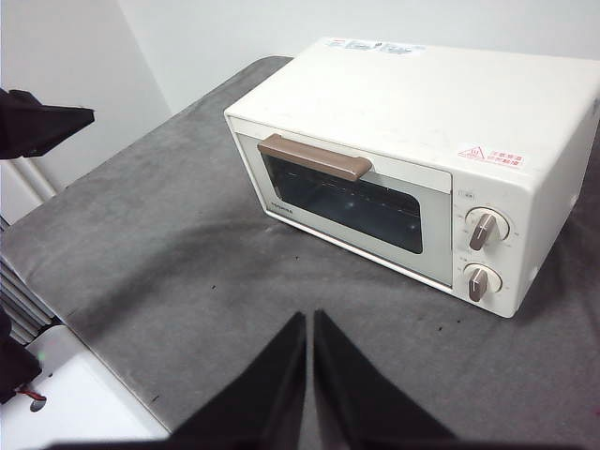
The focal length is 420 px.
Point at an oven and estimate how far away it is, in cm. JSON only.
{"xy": [422, 104], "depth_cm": 42.8}
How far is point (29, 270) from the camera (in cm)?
70.0
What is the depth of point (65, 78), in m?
1.373
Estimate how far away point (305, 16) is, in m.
0.966
